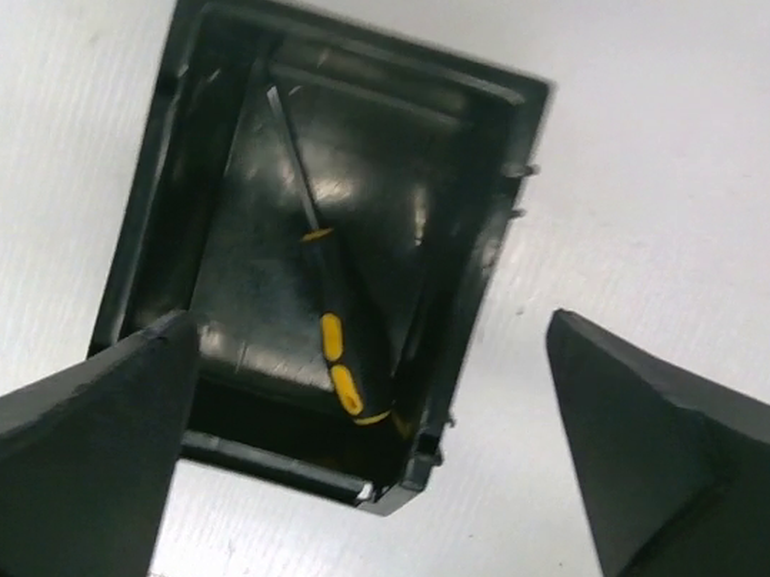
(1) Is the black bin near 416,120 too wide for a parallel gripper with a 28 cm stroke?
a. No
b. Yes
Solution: a
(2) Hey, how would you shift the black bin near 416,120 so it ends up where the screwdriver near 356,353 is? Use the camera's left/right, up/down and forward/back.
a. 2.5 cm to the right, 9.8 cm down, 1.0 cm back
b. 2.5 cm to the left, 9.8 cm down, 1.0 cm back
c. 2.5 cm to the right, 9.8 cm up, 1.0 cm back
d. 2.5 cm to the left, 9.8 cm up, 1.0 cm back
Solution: b
